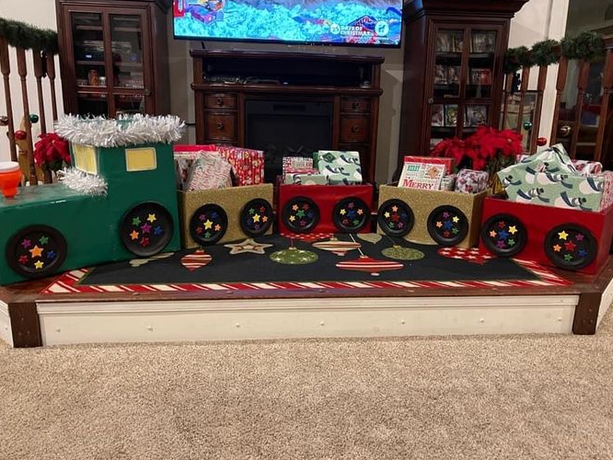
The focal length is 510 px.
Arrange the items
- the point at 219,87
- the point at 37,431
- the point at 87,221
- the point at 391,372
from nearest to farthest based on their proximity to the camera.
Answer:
1. the point at 37,431
2. the point at 391,372
3. the point at 87,221
4. the point at 219,87

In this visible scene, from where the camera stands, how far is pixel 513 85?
3.51 metres

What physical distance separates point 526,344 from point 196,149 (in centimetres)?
142

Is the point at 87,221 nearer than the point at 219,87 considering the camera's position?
Yes

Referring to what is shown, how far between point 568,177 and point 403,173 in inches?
24.6

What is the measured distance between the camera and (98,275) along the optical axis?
5.36 ft

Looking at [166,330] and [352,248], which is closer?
[166,330]

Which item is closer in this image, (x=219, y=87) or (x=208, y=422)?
(x=208, y=422)

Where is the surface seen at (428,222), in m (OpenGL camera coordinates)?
(0.48, 0.03, -2.01)

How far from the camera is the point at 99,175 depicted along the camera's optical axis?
5.54ft

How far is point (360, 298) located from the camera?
1.52 metres

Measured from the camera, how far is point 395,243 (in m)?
2.02

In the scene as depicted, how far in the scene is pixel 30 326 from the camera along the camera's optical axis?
1.46 meters

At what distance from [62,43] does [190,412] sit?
2710 millimetres

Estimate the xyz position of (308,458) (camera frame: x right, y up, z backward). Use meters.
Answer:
(0.00, -0.47, -1.05)

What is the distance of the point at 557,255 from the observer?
1.76 metres

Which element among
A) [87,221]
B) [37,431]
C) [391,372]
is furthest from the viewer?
[87,221]

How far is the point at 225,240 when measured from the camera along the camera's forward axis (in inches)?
78.5

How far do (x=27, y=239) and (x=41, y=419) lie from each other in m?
0.61

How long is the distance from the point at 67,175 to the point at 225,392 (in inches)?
39.2

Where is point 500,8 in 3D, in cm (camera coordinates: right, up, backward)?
(127, 145, -330)

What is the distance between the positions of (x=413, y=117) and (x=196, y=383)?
278 centimetres

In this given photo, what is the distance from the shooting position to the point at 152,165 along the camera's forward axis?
1.77m
